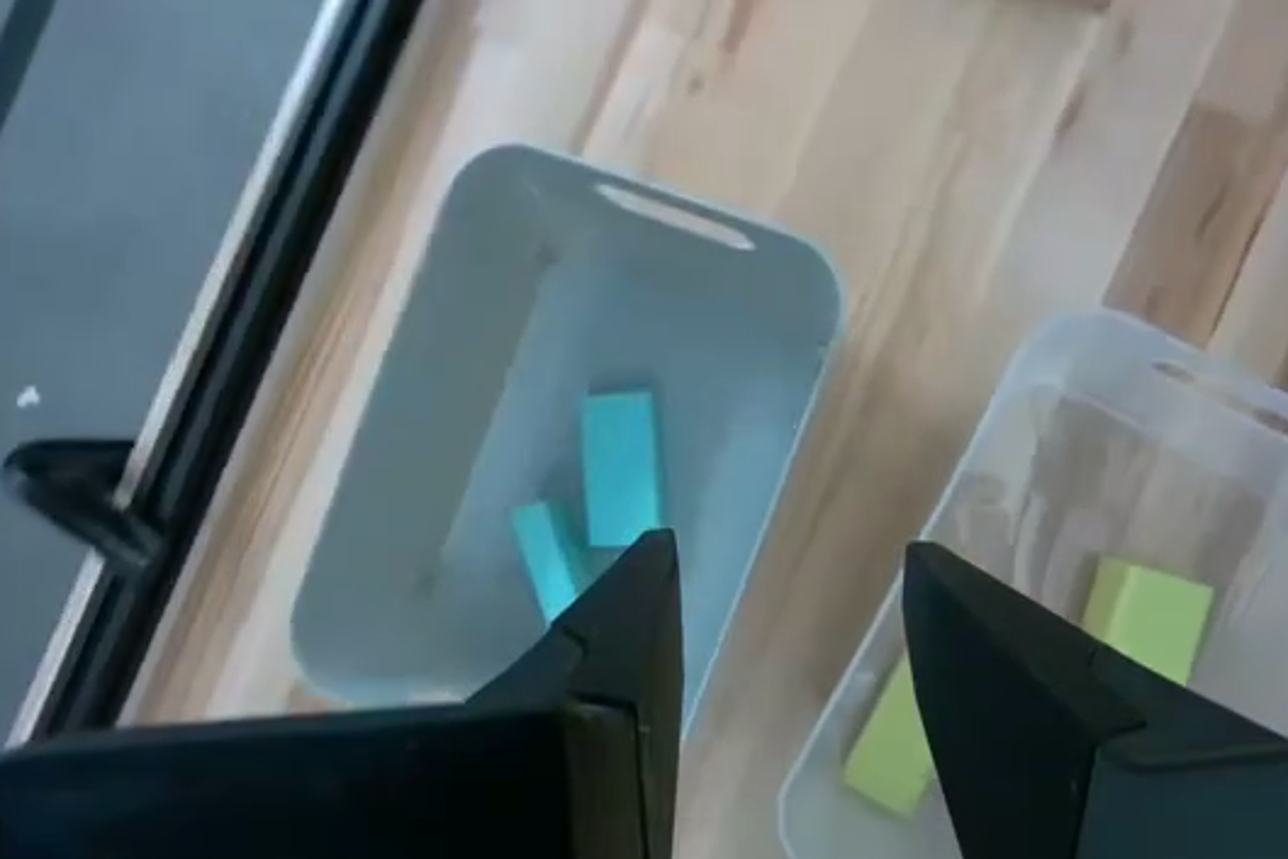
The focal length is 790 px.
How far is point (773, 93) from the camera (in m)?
0.329
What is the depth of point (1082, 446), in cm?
31.1
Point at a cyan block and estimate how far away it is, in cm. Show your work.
Position in the image: (624, 512)
Edge pixels: (585, 471), (658, 467)
Span in pixels = √((658 - 585)² + (471 - 467)²) = 73 px
Physical span ≈ 3.0 cm
Distance = focal length × physical span / span in pixels = 790 × 3.0 / 73 = 32.5 cm
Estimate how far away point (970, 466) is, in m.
0.316
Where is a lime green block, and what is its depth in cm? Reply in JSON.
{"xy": [1150, 607], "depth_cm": 27.4}
